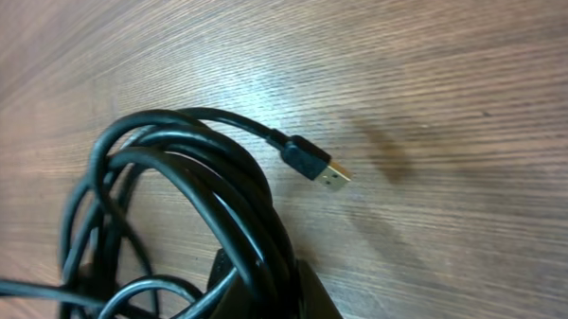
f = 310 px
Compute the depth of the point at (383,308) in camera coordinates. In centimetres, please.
15.9 cm.
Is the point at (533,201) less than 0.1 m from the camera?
No.
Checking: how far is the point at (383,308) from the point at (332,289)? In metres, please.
0.029 m.
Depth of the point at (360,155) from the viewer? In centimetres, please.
16.2 cm.
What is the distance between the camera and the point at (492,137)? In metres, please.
0.132 m.
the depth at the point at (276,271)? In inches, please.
3.0 in.
